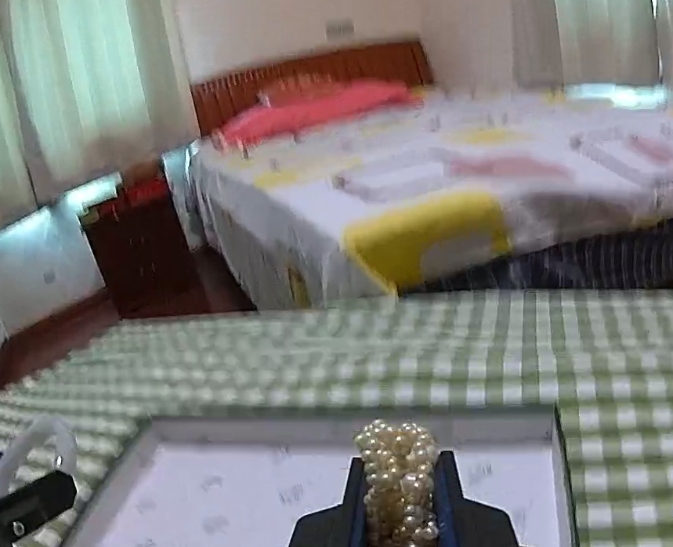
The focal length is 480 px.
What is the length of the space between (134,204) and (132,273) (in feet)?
1.059

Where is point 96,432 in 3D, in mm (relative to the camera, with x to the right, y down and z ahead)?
(-257, 154, 439)

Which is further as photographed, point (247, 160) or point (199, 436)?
point (247, 160)

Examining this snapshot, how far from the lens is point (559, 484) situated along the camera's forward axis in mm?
241

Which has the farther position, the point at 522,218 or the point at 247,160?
the point at 247,160

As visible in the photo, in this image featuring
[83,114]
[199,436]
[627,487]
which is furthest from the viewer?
[83,114]

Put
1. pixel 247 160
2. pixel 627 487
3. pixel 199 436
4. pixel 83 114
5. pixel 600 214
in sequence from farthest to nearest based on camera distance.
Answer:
pixel 83 114 → pixel 247 160 → pixel 600 214 → pixel 199 436 → pixel 627 487

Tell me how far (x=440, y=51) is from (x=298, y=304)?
2.346m

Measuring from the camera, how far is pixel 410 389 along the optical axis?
37.4cm

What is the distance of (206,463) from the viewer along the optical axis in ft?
1.166

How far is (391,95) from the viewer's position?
220.8 cm

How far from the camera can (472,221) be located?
0.597 m

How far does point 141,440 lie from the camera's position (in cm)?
36.8

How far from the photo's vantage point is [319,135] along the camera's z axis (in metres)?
1.784

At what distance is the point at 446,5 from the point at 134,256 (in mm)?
2110

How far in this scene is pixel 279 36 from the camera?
248.2cm

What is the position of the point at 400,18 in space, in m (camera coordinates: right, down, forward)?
(0.341, -1.605, 2.674)

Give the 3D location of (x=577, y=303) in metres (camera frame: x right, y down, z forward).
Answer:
(0.263, 0.027, 0.479)

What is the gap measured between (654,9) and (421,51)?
1.638 metres

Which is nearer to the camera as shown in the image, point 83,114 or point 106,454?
point 106,454

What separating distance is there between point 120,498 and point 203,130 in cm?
232.4

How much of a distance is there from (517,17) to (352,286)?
1.900 meters

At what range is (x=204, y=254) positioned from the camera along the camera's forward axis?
2538mm
